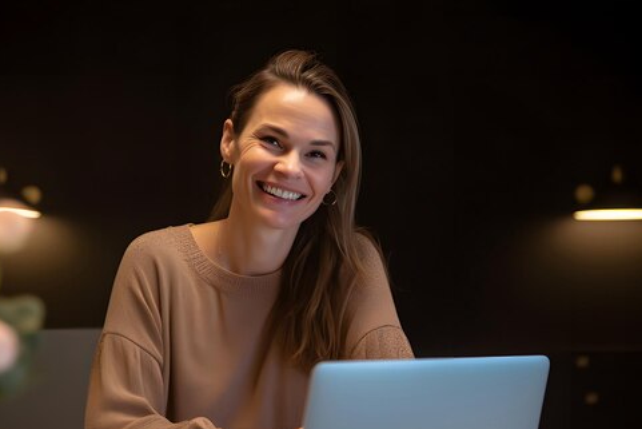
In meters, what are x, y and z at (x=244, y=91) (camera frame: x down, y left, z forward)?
(-0.24, 0.15, 2.15)

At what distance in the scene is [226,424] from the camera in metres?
1.98

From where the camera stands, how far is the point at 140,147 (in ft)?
13.1

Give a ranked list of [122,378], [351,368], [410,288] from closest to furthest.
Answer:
1. [351,368]
2. [122,378]
3. [410,288]

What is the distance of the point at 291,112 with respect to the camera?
6.65ft

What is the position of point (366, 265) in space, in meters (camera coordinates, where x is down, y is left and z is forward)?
(0.09, -0.08, 2.04)

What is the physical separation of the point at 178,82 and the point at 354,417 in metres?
3.14

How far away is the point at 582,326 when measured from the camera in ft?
13.1

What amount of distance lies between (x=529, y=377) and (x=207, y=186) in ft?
9.63

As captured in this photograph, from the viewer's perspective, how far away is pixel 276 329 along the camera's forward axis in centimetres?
201

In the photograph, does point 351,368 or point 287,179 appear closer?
point 351,368

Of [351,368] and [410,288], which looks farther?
[410,288]

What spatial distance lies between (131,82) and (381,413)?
3.16 m

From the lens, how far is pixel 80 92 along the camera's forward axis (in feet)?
13.1

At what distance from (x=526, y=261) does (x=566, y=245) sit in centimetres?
15

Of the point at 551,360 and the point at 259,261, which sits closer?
the point at 259,261

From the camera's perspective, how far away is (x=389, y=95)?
395cm

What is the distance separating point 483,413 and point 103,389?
0.84 meters

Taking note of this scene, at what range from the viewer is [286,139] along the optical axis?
203cm

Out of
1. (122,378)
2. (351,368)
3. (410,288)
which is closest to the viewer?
(351,368)

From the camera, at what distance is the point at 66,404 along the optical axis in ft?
6.70

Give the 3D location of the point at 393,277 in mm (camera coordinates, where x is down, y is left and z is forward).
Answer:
(223, -256, 3935)

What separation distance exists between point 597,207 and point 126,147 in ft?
5.59
